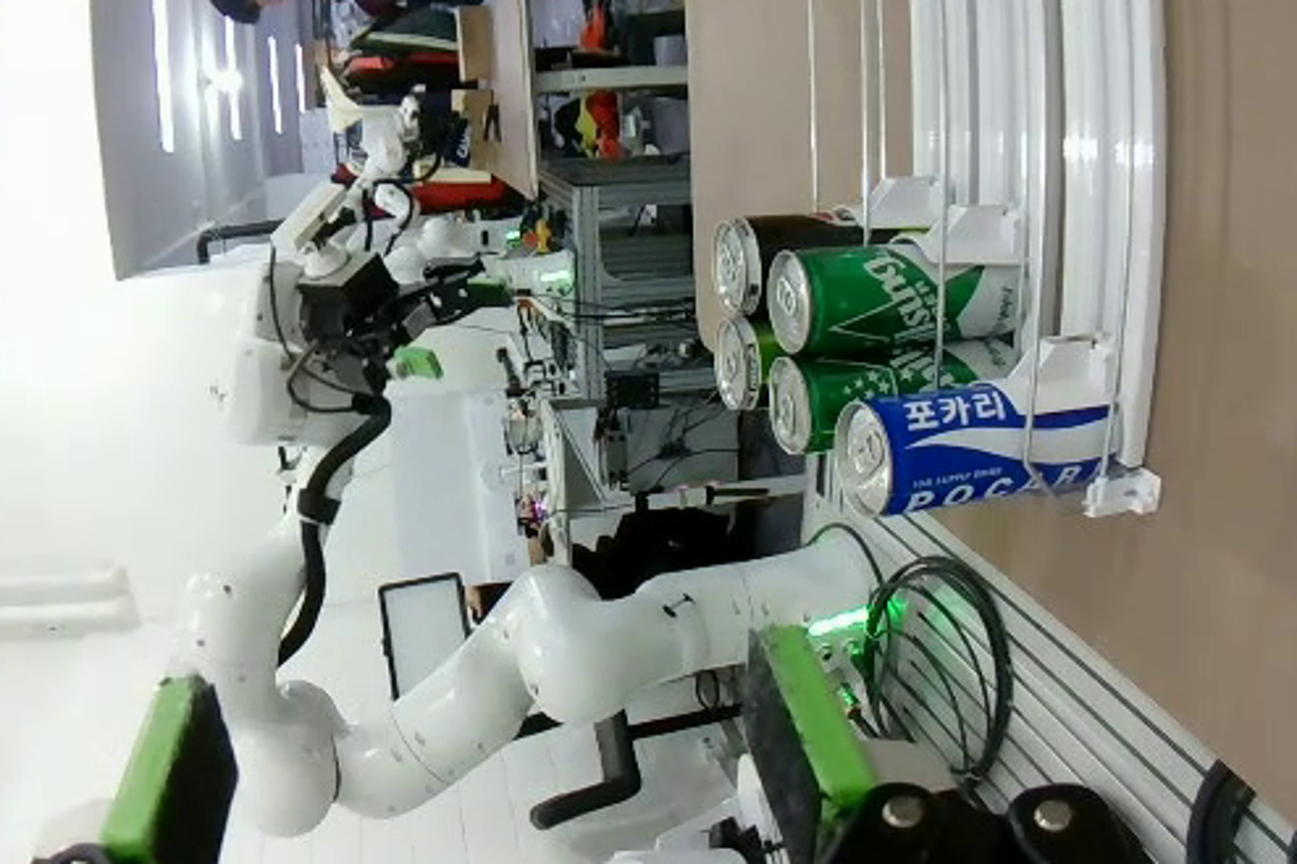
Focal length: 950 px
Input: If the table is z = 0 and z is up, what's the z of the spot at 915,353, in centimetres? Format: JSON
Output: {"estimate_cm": 7.9}
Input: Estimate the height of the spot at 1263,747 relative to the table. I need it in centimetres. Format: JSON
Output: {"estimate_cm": 0.0}
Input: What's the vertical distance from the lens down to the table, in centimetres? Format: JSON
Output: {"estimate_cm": 33.4}
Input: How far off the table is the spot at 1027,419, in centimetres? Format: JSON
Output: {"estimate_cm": 6.9}
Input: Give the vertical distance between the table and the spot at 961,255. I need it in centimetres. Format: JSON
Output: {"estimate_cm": 5.1}
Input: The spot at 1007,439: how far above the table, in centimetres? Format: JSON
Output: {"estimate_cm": 8.2}
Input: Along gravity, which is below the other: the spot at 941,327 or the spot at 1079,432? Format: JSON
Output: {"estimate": "spot at 1079,432"}
